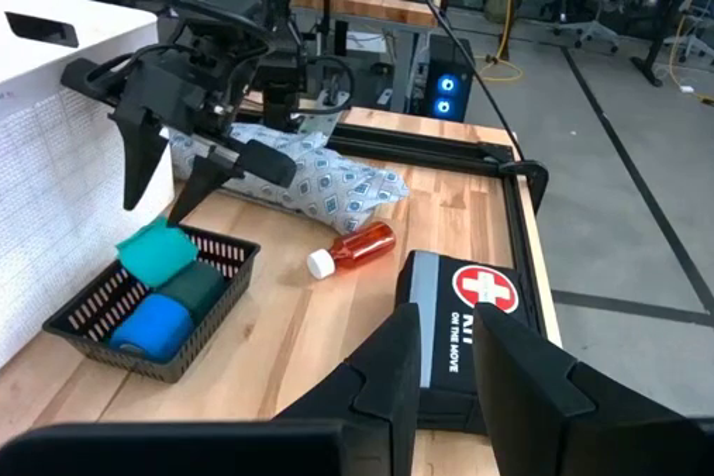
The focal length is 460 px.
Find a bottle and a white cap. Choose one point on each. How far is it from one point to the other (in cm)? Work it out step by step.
Bottle: pixel (357, 247), depth ≈ 52.4 cm
White cap: pixel (320, 261), depth ≈ 49.5 cm
Gap across the image ≈ 3.9 cm
Depth gap = 52.4 - 49.5 = 2.9 cm
Total distance = √(gap across the image² + depth gap²) = √(3.9² + 2.9²) = 4.9 cm
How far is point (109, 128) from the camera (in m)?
0.44
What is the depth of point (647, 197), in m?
2.49
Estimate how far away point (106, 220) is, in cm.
46.8
